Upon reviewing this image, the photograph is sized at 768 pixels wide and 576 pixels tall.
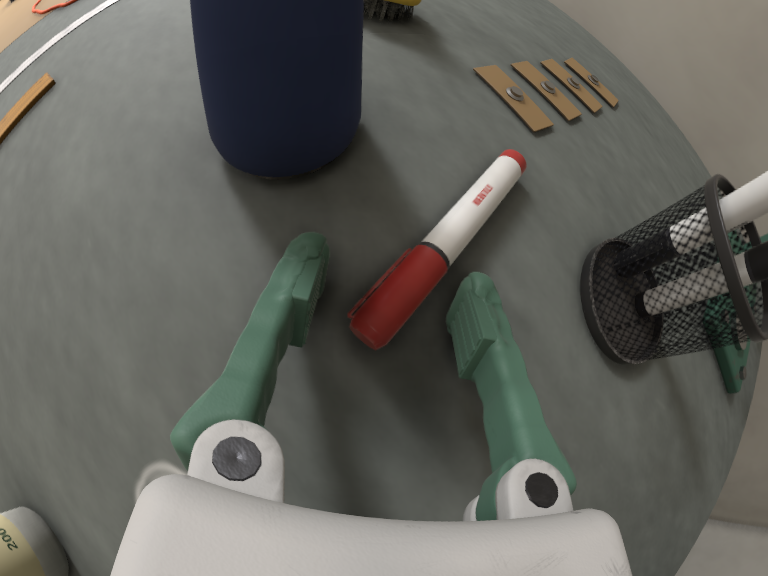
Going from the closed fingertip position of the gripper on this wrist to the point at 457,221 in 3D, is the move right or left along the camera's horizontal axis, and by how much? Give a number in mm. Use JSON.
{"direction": "right", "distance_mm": 30}

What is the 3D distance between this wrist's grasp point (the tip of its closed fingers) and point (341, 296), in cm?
2.3

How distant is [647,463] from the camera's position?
0.146 metres

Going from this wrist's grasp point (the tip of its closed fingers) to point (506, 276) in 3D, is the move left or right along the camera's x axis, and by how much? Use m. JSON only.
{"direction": "right", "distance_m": 0.060}

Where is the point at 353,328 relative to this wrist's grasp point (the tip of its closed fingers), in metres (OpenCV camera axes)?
(-0.015, 0.017, -0.009)

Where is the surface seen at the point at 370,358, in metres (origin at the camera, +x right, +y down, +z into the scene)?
(-0.006, 0.030, 0.137)

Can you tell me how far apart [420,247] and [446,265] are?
14 mm

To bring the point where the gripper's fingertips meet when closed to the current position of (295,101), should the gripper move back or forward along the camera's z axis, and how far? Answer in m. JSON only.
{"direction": "back", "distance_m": 0.032}

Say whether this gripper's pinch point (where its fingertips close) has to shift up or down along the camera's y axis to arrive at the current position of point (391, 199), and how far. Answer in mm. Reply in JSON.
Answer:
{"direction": "up", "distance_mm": 43}

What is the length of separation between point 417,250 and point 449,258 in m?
0.015

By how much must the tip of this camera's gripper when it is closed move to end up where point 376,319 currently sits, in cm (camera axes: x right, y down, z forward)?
(-0.6, 1.3, -1.2)

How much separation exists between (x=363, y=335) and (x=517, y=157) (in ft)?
0.428

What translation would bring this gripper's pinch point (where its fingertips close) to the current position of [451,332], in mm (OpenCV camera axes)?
(26, 20, 0)

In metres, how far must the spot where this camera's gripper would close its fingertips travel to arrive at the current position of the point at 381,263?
0.017

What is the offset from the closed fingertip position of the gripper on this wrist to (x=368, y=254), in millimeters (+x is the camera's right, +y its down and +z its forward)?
(-10, -14, 14)

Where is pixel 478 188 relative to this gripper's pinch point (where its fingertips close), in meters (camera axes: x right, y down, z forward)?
(0.044, -0.048, 0.017)

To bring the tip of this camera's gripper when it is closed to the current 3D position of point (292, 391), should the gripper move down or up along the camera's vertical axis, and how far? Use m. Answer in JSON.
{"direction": "down", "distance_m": 0.045}

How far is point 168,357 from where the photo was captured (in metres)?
0.120

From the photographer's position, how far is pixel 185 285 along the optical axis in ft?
0.427

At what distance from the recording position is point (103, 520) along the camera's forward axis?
3.47 inches
